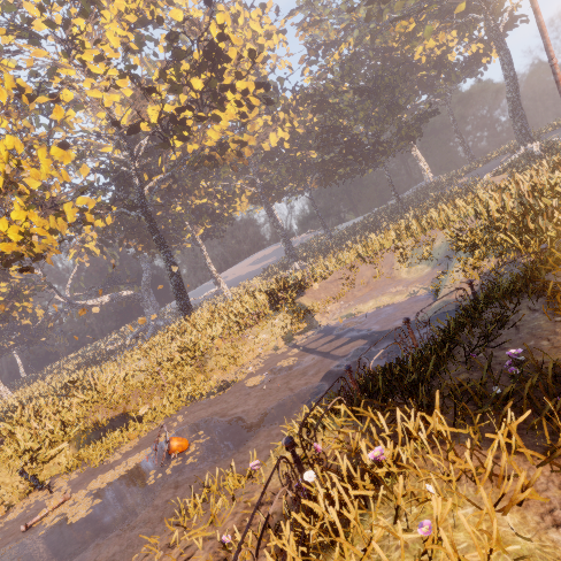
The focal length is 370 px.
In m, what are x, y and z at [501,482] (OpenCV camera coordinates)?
(1.84, 1.68, 2.88)

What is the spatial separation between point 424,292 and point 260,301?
873 cm

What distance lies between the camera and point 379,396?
217 inches

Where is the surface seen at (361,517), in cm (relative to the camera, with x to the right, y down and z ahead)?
(77, 226, 331)

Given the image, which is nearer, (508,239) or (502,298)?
(502,298)

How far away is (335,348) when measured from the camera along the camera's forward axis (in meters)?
12.6

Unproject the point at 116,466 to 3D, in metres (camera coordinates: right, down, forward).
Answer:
(-4.70, 5.39, 10.45)

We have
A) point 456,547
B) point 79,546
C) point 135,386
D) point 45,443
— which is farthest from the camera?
point 135,386

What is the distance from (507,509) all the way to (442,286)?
12091 mm

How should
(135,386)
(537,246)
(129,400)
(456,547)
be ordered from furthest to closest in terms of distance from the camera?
(135,386)
(129,400)
(537,246)
(456,547)

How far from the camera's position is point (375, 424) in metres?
5.03

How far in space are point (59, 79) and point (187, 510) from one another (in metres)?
23.0

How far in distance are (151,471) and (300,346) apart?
7576mm

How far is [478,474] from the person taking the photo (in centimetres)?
279

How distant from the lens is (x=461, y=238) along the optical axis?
44.5ft

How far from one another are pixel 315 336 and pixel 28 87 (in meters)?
13.7

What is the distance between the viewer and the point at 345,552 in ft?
9.38

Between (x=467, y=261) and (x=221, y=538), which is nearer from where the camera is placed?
(x=221, y=538)

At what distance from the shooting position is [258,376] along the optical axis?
523 inches

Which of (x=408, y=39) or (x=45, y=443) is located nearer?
(x=45, y=443)

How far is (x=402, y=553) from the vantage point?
2623 millimetres

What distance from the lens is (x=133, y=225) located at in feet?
162

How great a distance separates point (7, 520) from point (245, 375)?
801 cm
